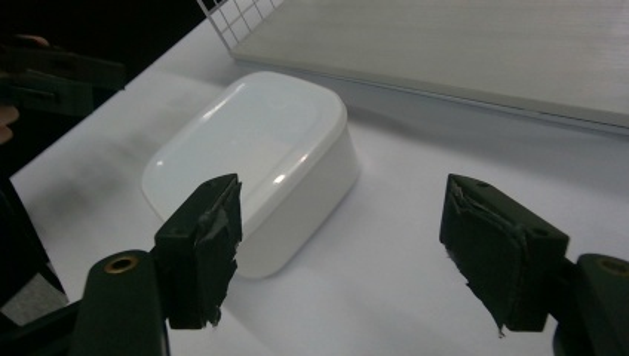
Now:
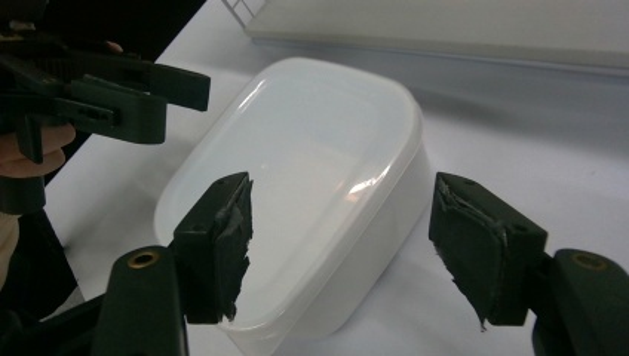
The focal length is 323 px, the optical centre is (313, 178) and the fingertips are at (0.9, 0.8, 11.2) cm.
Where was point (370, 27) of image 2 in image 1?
[327, 59]
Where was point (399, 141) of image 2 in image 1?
[326, 129]
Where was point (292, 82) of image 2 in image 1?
[261, 88]
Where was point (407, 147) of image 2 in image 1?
[330, 133]
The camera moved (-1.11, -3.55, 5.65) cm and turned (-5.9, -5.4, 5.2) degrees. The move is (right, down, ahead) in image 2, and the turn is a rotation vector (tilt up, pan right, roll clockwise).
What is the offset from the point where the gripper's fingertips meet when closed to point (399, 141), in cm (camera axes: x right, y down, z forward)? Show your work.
Same point in image 1: (326, 129)
Lens distortion: small
Corrected for the turn = (326, 129) rotated by (5.9, 5.4, -5.2) degrees = (351, 91)
Shift in y = 91 - 141 = -50 px
Pixels from centre = 91 - 178 = -87 px
Depth = (focal length * move down - pixels from centre * move ahead) / shift = (323 * (-3.55) - (-87) * 5.65) / (-50) = (-1146.65 - (-491.55)) / (-50) = -655.1 / (-50) = 13.1 cm
Right of the camera = (x - centre x) * depth / focal length = (399 - 313) * 13.1 / 323 = 3.5 cm
Down from the camera = (y - centre y) * depth / focal length = (141 - 178) * 13.1 / 323 = -1.5 cm
Offset = (right, down, depth) - fingertips = (3.5, -1.5, 13.1) - (0.9, 0.8, 11.2) = (2.6, -2.3, 1.9) cm
Is that point where the fingertips would close? no
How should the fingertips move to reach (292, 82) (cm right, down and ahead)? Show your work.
Same point in image 1: (261, 88)
Lens distortion: small
Corrected for the turn = (261, 88) rotated by (5.9, 5.4, -5.2) degrees = (281, 56)
Shift in y = 56 - 82 = -26 px
Pixels from centre = 56 - 178 = -122 px
Depth = (focal length * move down - pixels from centre * move ahead) / shift = (323 * (-3.55) - (-122) * 5.65) / (-26) = (-1146.65 - (-689.3)) / (-26) = -457.35 / (-26) = 17.6 cm
Right of the camera = (x - centre x) * depth / focal length = (292 - 313) * 17.6 / 323 = -1.1 cm
Down from the camera = (y - centre y) * depth / focal length = (82 - 178) * 17.6 / 323 = -5.2 cm
Offset = (right, down, depth) - fingertips = (-1.1, -5.2, 17.6) - (0.9, 0.8, 11.2) = (-2.0, -6.0, 6.4) cm
Is that point where the fingertips would close? no
